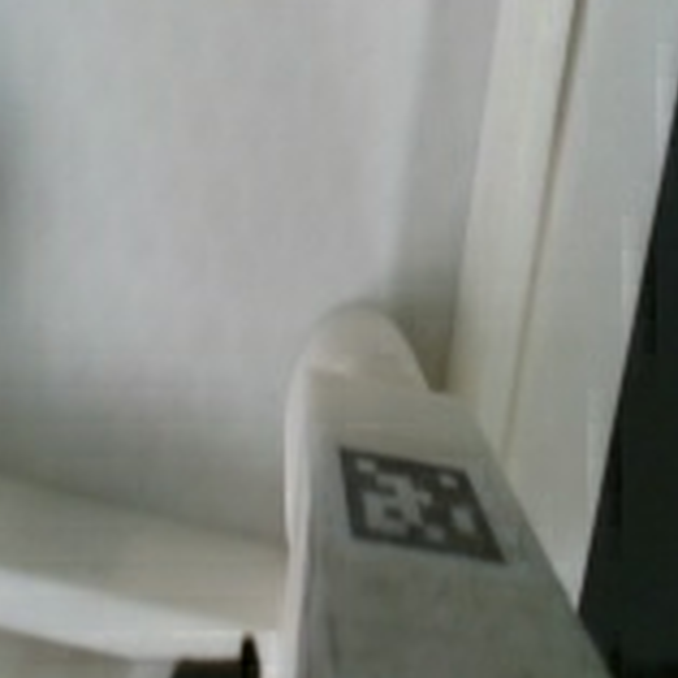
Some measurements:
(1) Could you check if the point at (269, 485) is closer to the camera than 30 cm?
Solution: Yes.
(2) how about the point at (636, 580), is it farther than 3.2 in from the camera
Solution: Yes.
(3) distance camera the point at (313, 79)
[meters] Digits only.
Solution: 0.146
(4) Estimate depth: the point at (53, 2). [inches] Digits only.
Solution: 5.5
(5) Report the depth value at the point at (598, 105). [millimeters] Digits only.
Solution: 126
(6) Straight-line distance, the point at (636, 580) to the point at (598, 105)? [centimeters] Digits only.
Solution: 8.1
